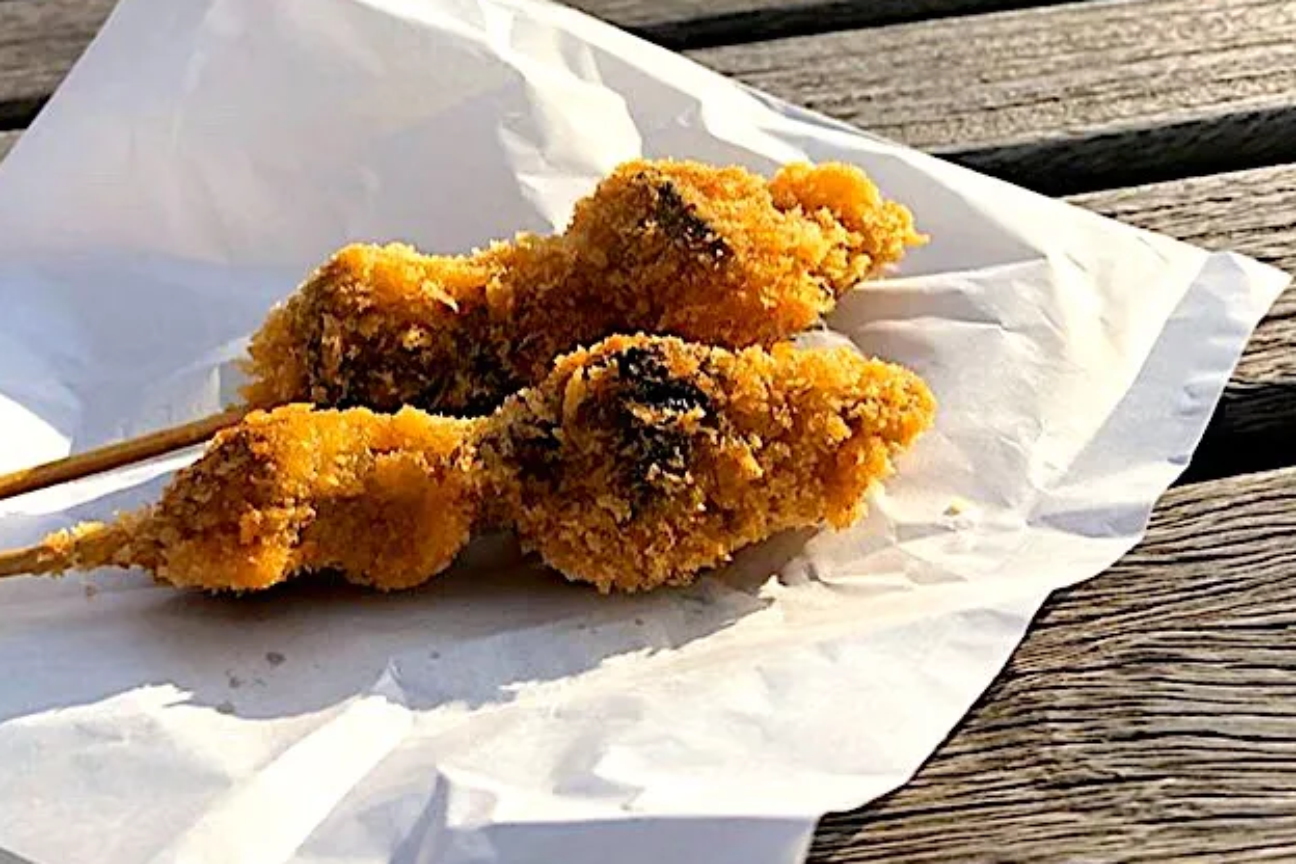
How far back from the lens is the wooden skewer stick at pixel 3,487? Tell me briefly. Estimated at 359 mm.
How much length does the breaded fried food piece at pixel 534,474 have? Tell me briefly. 108 mm.
Find the depth of the breaded fried food piece at pixel 534,474. Tell me briefly. Estimated at 349 mm.
